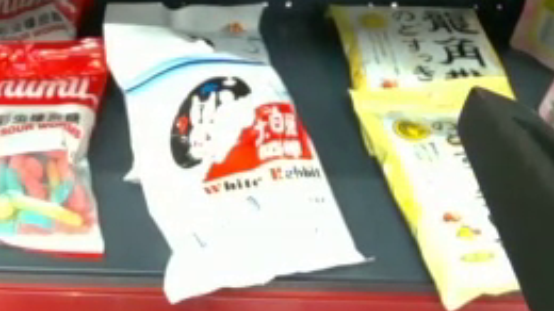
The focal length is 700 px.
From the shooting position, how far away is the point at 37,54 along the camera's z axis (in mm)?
488

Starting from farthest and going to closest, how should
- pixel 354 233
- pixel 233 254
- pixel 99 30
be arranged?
pixel 99 30 > pixel 354 233 > pixel 233 254

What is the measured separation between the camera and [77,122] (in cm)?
45.9

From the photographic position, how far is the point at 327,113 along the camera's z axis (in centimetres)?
53.7

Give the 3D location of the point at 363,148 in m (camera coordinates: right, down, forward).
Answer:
(0.059, -0.006, 0.519)

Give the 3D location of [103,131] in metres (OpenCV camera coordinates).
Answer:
(-0.124, -0.017, 0.489)

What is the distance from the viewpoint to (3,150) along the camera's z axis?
43.7 centimetres

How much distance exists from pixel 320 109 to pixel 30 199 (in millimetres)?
227

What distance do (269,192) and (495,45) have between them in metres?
0.282

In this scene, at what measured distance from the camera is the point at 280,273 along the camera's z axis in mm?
416

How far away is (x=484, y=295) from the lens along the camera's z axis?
44.2 centimetres

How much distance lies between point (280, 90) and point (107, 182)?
0.431 feet

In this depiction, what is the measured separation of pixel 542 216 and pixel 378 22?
0.498 metres

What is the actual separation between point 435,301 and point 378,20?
0.250 m

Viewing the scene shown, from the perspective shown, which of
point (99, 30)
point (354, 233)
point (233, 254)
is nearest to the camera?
point (233, 254)

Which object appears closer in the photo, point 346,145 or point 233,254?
point 233,254

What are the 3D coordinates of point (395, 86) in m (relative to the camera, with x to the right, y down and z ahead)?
(0.086, -0.052, 0.547)

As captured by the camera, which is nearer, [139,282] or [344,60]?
[139,282]

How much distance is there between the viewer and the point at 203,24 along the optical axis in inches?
21.92

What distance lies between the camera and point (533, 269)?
11.7 centimetres

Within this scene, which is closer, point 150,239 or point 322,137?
point 150,239

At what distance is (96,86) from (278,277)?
0.184 metres

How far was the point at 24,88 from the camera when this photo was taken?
46.9 centimetres
